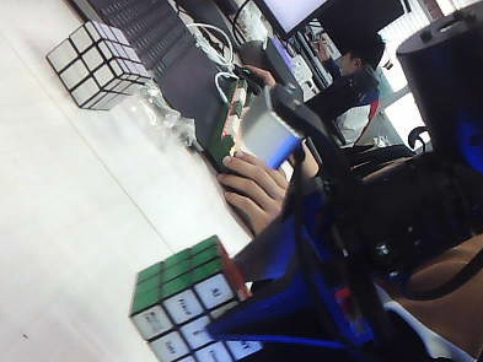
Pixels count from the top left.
Suppose a robot must pull the cube at (96, 63), not push it, so it ends up further off-centre in the image. Which side of the cube at (96, 63) should the gripper hold, left or right?
Options: left | right
Answer: left
Suppose the photo fades out column by column, beginning on the right. Is the cube at (96, 63) gone before the middle of the picture?
Options: yes | no
Answer: no
